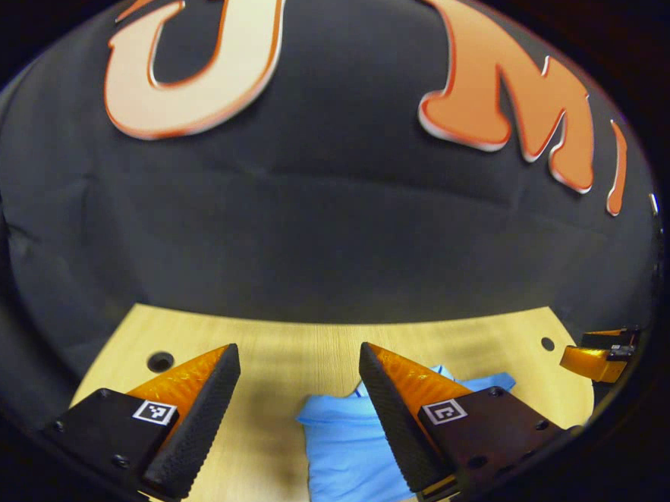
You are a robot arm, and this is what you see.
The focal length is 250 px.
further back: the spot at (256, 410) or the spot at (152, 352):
The spot at (152, 352).
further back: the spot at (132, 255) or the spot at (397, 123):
The spot at (132, 255).
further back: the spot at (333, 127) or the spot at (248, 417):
The spot at (248, 417).
